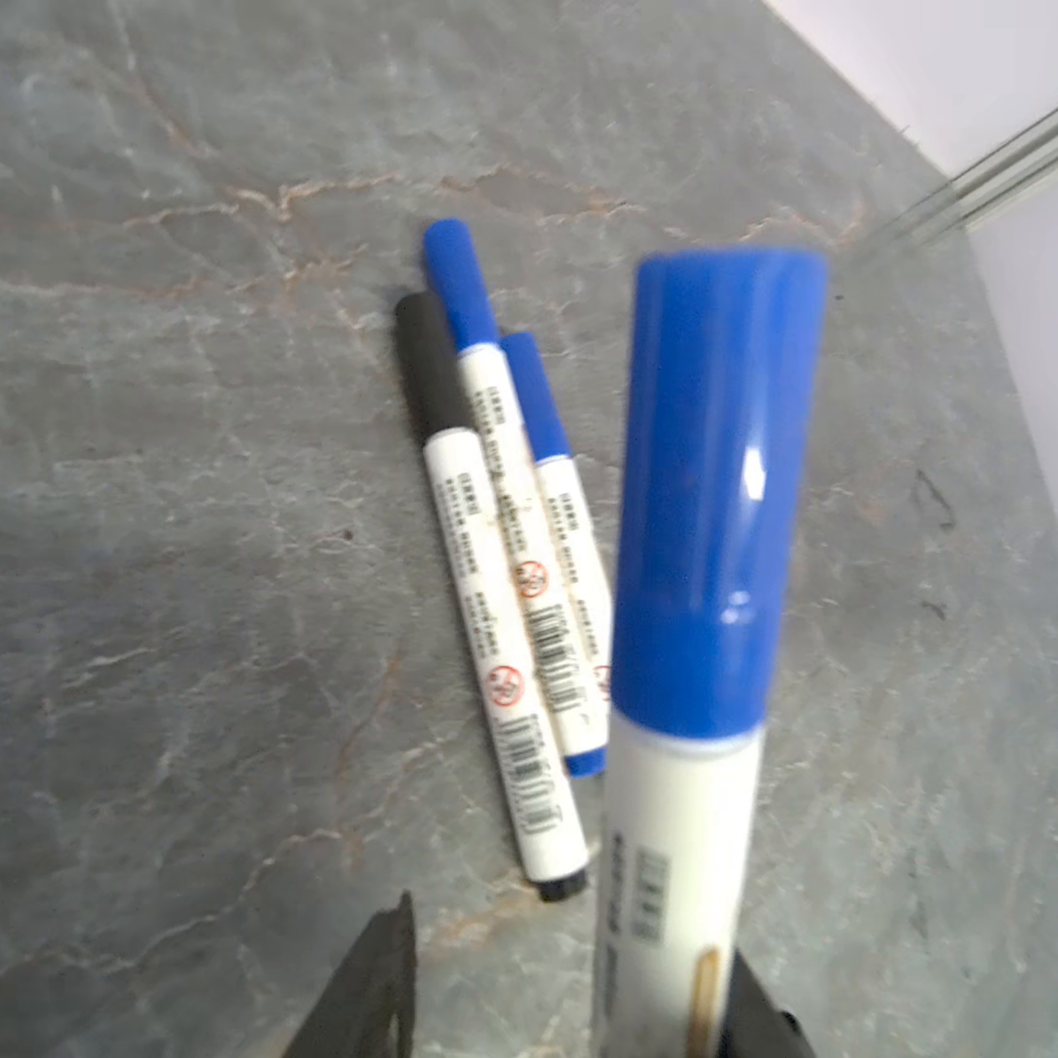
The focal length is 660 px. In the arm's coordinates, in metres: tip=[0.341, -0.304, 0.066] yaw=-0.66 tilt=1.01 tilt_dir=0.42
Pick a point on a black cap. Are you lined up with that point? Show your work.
Black cap: pixel (422, 334)
Spot straight below the gripper: (523, 956)
Gap right in the image ≈ -0.005 m
Gap up in the image ≈ 0.124 m
Image right, in the arm's axes = (cos(yaw), sin(yaw)) = (cos(-0.66), sin(-0.66)) = (0.790, -0.613)
Image up, in the arm's axes = (-sin(yaw), cos(yaw)) = (0.613, 0.790)
Move = gap right * image right + gap up * image up = -0.005 * (0.790, -0.613) + 0.124 * (0.613, 0.790) = (0.072, 0.101) m
New position = tip + move = (0.341, -0.304) + (0.072, 0.101) = (0.413, -0.203) m
Length of the move = sqrt(0.072^2 + 0.101^2) = 0.124 m
Lined up (within 0.02 m)? 0.124 >= 0.02, so no
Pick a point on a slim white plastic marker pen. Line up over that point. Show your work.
Slim white plastic marker pen: pixel (539, 797)
Spot straight below the gripper: (523, 956)
Gap right in the image ≈ 0.031 m
Gap up in the image ≈ 0.024 m
Image right, in the arm's axes = (cos(yaw), sin(yaw)) = (cos(-0.66), sin(-0.66)) = (0.790, -0.613)
Image up, in the arm's axes = (-sin(yaw), cos(yaw)) = (0.613, 0.790)
Move = gap right * image right + gap up * image up = 0.031 * (0.790, -0.613) + 0.024 * (0.613, 0.790) = (0.039, 0.000) m
New position = tip + move = (0.341, -0.304) + (0.039, 0.000) = (0.380, -0.304) m
Length of the move = sqrt(0.039^2 + 0.000^2) = 0.039 m
Lined up already (within 0.02 m)? 0.039 >= 0.02, so no
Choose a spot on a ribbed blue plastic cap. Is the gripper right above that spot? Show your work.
Ribbed blue plastic cap: pixel (519, 347)
Spot straight below the gripper: (523, 956)
Gap right in the image ≈ 0.024 m
Gap up in the image ≈ 0.134 m
Image right, in the arm's axes = (cos(yaw), sin(yaw)) = (cos(-0.66), sin(-0.66)) = (0.790, -0.613)
Image up, in the arm's axes = (-sin(yaw), cos(yaw)) = (0.613, 0.790)
Move = gap right * image right + gap up * image up = 0.024 * (0.790, -0.613) + 0.134 * (0.613, 0.790) = (0.101, 0.091) m
New position = tip + move = (0.341, -0.304) + (0.101, 0.091) = (0.442, -0.213) m
Length of the move = sqrt(0.101^2 + 0.091^2) = 0.136 m
Lined up (within 0.02 m)? 0.136 >= 0.02, so no
